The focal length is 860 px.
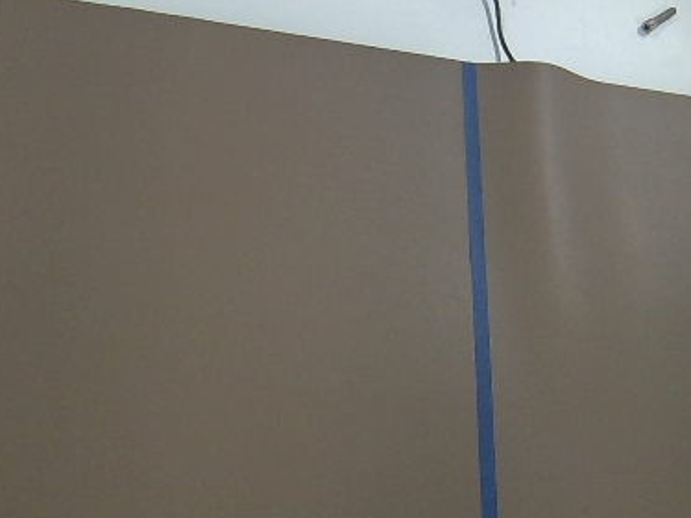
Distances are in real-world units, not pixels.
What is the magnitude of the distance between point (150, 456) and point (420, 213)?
226 mm

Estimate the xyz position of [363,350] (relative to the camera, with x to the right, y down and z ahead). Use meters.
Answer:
(0.010, 0.054, 0.508)

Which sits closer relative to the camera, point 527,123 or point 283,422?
point 283,422

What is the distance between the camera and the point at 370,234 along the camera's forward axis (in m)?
0.538

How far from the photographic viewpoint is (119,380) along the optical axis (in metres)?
0.465

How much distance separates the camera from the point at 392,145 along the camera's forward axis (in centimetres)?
56.6

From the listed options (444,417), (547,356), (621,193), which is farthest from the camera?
(621,193)

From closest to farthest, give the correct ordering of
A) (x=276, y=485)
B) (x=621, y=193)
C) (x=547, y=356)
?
(x=276, y=485), (x=547, y=356), (x=621, y=193)

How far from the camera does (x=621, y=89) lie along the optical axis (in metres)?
0.631

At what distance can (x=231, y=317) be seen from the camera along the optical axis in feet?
1.623

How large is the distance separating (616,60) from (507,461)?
1.410 ft

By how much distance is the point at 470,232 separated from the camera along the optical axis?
55.7cm

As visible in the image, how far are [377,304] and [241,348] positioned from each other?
0.292 feet

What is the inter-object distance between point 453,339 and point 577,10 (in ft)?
1.335

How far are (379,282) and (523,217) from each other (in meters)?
0.113

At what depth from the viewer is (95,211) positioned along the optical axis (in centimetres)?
49.7

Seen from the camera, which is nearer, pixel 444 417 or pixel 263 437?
pixel 263 437

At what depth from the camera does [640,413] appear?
1.776 ft

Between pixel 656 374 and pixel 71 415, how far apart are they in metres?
0.361

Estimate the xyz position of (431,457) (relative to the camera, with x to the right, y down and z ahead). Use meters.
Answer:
(0.050, 0.115, 0.495)

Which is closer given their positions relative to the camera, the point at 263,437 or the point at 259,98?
the point at 263,437

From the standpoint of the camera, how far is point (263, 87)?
0.556 metres

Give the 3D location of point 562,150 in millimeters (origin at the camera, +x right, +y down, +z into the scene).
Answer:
(148, -73, 598)
